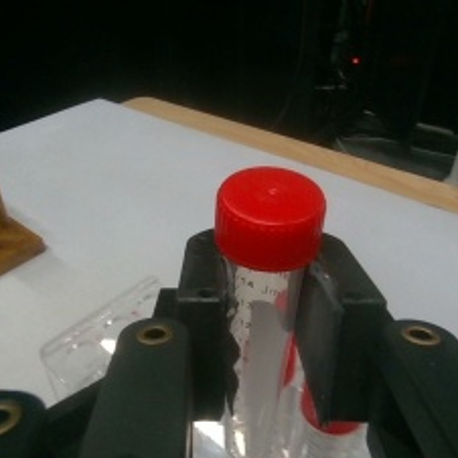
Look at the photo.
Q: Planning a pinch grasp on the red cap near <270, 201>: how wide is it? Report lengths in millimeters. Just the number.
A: 17
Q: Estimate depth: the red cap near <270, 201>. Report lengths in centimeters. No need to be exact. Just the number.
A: 7
